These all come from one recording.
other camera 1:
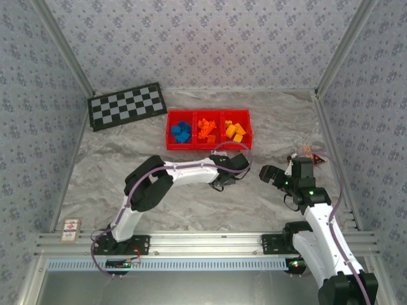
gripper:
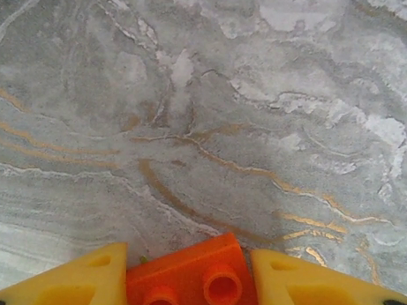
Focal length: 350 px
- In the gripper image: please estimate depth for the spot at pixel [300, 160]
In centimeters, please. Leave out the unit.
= 9.8
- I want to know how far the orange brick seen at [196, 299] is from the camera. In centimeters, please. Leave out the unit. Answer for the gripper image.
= 8.3
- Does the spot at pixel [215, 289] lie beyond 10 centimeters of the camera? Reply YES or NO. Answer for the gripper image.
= NO
